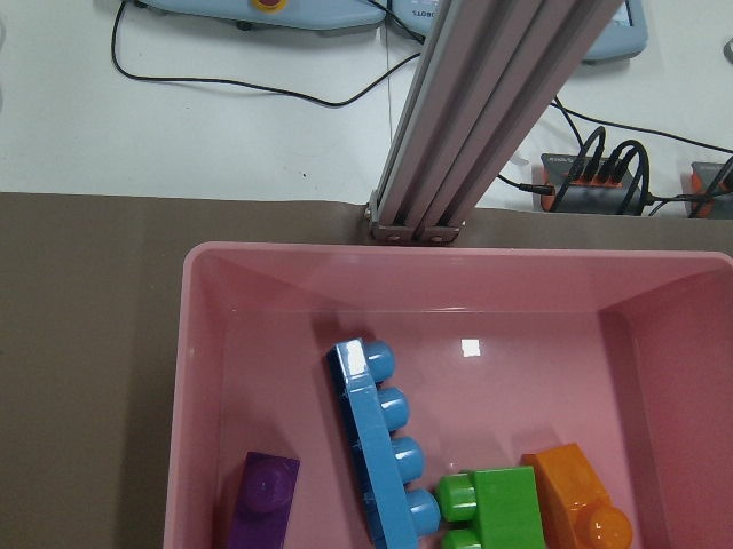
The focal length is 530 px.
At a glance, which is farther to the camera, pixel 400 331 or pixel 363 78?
pixel 363 78

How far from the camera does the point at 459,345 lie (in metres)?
0.387

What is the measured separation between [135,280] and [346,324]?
0.150m

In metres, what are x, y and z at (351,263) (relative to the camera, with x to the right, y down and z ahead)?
(-0.009, -0.008, 0.307)

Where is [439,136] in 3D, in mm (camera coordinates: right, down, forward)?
(38, -75, 283)

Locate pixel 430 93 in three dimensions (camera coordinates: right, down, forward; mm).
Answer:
(29, -86, 247)

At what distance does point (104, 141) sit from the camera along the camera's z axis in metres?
0.524

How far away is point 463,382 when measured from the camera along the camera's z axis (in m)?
0.379

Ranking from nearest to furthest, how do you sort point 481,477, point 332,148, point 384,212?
point 481,477, point 384,212, point 332,148

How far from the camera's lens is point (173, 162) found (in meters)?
0.525

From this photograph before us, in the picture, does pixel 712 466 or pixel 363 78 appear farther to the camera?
pixel 363 78

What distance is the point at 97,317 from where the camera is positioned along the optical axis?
360mm

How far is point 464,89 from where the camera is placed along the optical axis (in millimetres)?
247

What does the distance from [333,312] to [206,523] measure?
15.5 centimetres

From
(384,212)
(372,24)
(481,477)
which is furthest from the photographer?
(372,24)

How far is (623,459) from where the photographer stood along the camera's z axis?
0.377 meters

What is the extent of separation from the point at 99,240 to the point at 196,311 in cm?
14.3

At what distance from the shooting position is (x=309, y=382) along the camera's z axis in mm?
364

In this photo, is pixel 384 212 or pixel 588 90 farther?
pixel 588 90

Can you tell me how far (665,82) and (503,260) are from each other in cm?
49.6

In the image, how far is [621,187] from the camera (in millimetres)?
546

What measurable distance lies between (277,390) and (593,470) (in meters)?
0.211

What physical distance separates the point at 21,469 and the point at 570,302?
37.8 cm
